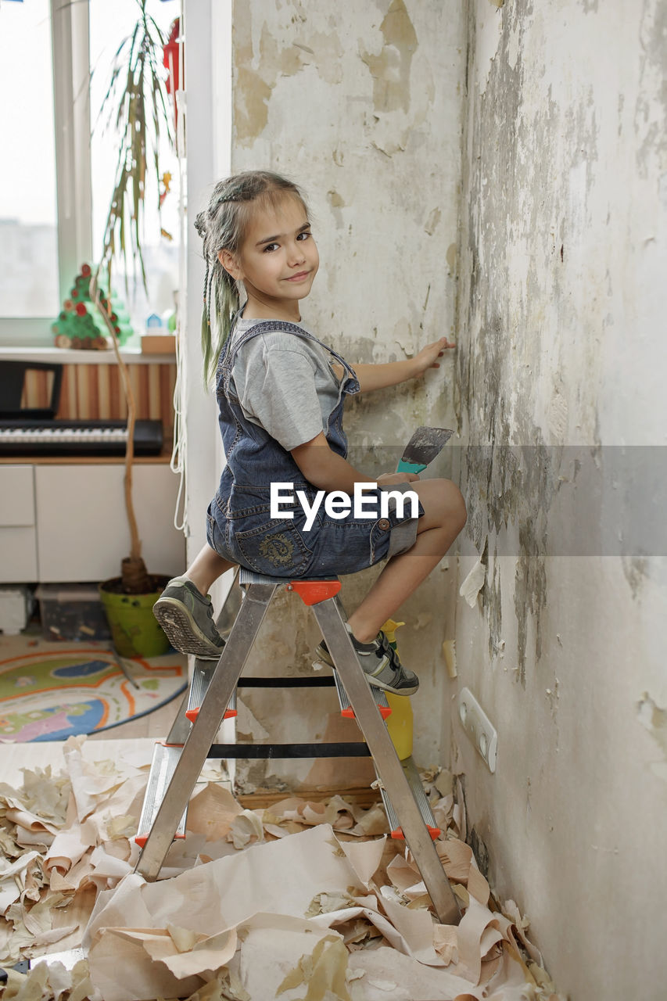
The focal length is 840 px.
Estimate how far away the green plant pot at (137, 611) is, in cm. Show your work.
Edge pixels: (150, 575), (149, 657)
Real size: about 26.8 cm
Size in the image = sqrt((150 - 149)^2 + (657 - 575)^2) = 82 px
Depth = focal length * real size / size in the image = 840 * 26.8 / 82 = 274.5 cm
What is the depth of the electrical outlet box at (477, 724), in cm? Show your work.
Edge pixels: (465, 687), (493, 772)
Real size: about 16.9 cm
Size in the image = sqrt((493 - 465)^2 + (772 - 687)^2) = 89 px
Depth = focal length * real size / size in the image = 840 * 16.9 / 89 = 159.5 cm
